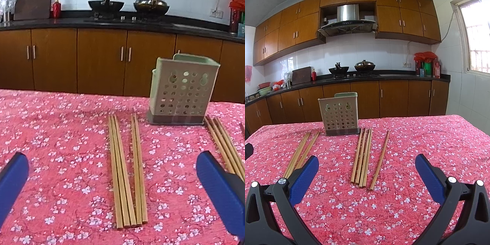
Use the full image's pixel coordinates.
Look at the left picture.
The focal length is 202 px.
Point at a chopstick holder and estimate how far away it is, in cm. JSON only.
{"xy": [184, 94], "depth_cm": 38.7}
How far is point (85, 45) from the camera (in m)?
1.474
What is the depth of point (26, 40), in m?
1.456
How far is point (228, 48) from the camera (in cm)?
143.9
